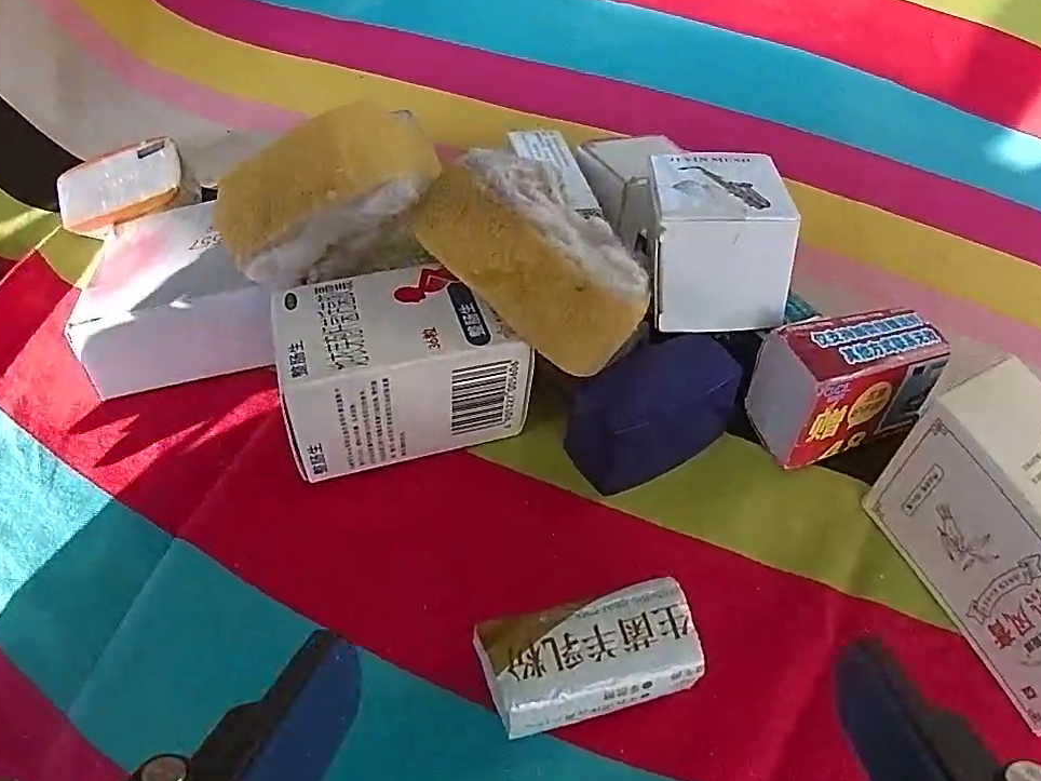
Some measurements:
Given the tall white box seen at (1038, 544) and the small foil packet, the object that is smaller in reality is the small foil packet.
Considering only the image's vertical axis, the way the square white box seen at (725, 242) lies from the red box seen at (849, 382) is up.
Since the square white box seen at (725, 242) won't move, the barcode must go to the right in the image to meet it.
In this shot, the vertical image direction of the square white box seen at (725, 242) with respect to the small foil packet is up.
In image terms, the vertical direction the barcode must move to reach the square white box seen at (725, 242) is up.
